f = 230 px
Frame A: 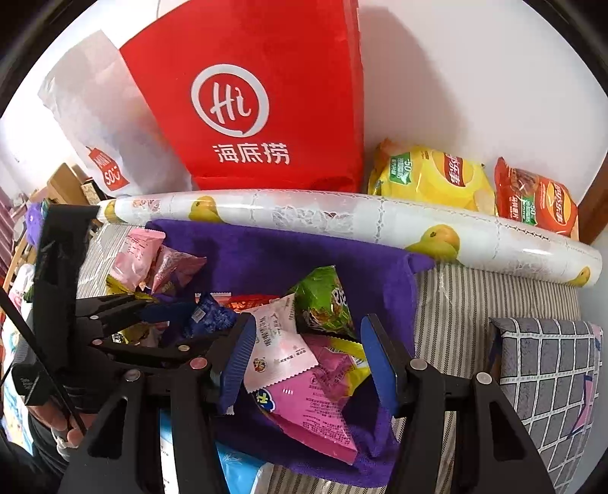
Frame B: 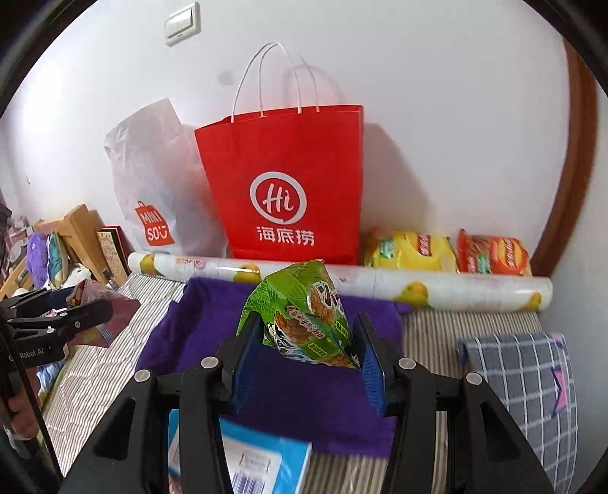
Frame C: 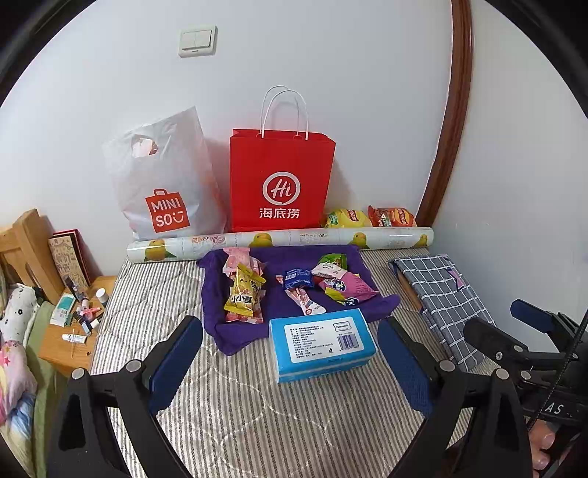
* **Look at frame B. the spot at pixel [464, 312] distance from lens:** 31.7 cm
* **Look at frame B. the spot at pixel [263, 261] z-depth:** 35.6 cm
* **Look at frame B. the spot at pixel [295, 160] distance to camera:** 27.4 cm
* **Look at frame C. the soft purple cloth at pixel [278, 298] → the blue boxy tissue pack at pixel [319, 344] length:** 15.3 cm
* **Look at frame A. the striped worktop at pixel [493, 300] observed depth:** 19.9 cm
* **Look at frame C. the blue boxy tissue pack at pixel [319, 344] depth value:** 31.2 cm
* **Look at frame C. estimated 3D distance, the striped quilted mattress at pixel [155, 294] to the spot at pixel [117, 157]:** 30.5 cm
